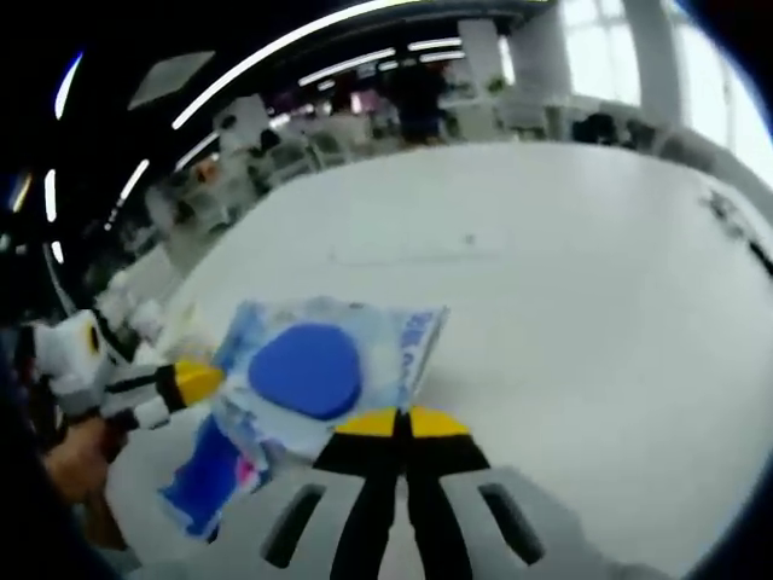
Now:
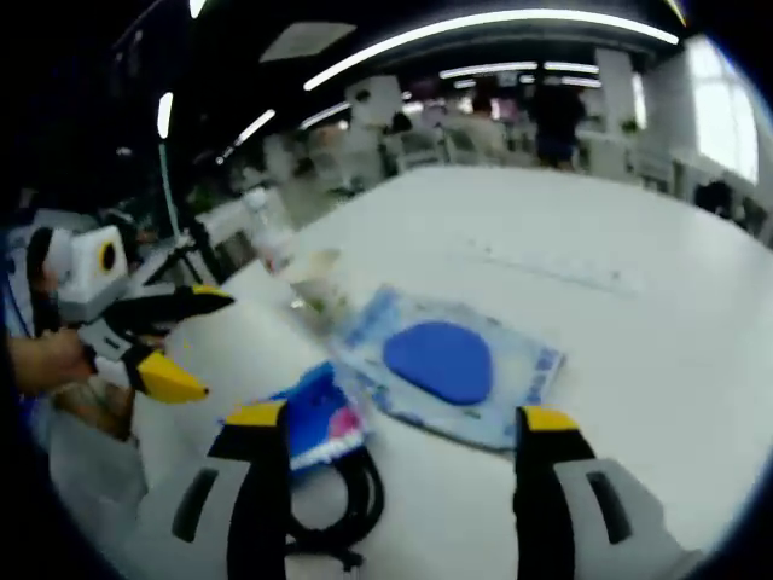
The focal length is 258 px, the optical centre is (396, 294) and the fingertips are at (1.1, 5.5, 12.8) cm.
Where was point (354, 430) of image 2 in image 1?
[252, 473]
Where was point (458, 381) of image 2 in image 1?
[322, 390]
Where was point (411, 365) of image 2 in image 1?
[275, 384]
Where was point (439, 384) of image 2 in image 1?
[303, 400]
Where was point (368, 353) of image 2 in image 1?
[237, 380]
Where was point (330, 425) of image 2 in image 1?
[236, 477]
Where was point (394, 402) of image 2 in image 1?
[262, 430]
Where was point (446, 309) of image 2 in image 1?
[307, 309]
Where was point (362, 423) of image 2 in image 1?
[257, 464]
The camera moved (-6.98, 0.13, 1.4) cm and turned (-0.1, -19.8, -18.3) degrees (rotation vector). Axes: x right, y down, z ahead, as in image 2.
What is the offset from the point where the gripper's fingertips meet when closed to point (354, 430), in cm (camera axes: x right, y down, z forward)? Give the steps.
Same point in image 1: (252, 473)
Lens distortion: too large to triangulate
Estimated depth ≈ 16.9 cm
Right of the camera ≈ -3.1 cm
Down from the camera ≈ 10.0 cm
Offset = (right, down, depth) - fingertips = (-3.1, 10.0, 16.9) - (1.1, 5.5, 12.8) = (-4.2, 4.5, 4.1) cm
Between the fingers? no
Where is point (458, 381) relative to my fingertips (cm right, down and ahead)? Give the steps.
Same point in image 1: (322, 390)
Lens distortion: too large to triangulate
Estimated depth ≈ 20.0 cm
Right of the camera ≈ 5.1 cm
Down from the camera ≈ 7.1 cm
Offset = (right, down, depth) - fingertips = (5.1, 7.1, 20.0) - (1.1, 5.5, 12.8) = (4.0, 1.6, 7.2) cm
Between the fingers? no
